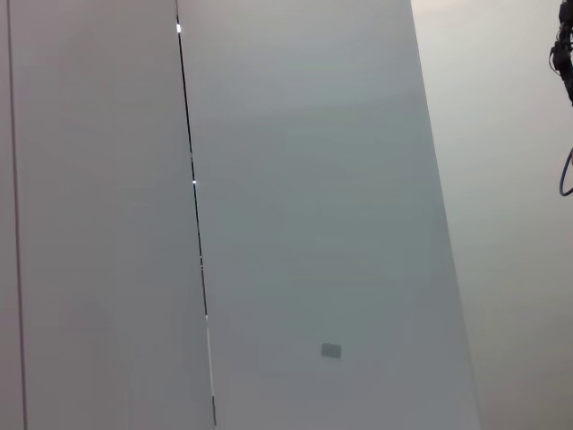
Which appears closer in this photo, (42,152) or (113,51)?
(42,152)

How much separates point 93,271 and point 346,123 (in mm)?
474

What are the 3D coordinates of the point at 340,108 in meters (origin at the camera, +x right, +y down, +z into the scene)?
(0.099, -0.180, 0.906)

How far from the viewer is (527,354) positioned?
155.3cm

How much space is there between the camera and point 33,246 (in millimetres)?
547

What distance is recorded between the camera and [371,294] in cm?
85.6

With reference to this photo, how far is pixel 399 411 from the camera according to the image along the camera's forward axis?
824mm

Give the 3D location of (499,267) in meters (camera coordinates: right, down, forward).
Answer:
(0.633, 0.145, 1.593)

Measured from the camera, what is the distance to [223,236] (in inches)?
36.11

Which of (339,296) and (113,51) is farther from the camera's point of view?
(339,296)

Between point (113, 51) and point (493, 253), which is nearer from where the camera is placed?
point (113, 51)

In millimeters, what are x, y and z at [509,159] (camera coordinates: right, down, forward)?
(676, -173, 1623)

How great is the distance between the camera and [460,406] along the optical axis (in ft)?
2.65

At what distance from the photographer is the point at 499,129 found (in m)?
1.64

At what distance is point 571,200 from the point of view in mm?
1602

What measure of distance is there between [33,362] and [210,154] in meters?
0.50

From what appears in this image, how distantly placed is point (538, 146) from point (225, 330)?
1.18 meters

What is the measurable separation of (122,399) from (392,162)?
20.77 inches

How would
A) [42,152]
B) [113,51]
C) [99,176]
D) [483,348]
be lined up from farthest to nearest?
[483,348] → [113,51] → [99,176] → [42,152]

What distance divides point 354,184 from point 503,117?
962 mm

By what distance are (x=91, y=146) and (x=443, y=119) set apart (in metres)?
1.26

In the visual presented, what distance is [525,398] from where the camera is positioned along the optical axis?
1.54 metres

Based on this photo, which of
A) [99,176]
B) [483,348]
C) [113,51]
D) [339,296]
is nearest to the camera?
[99,176]
